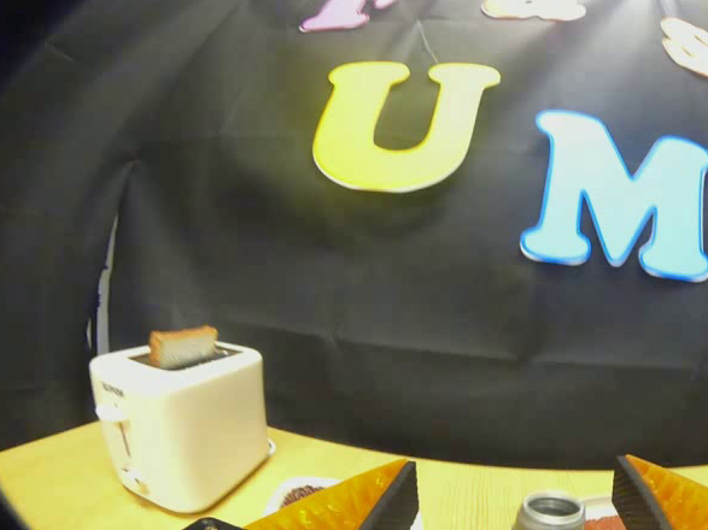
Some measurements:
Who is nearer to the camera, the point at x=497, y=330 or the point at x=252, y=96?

the point at x=497, y=330

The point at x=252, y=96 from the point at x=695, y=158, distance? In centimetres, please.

87 cm

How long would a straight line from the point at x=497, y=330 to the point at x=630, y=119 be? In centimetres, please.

48 cm

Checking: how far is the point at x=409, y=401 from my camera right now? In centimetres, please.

56 cm

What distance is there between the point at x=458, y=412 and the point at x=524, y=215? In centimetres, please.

36 cm

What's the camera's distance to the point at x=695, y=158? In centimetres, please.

47 cm

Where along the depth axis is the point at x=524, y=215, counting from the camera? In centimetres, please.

55 cm

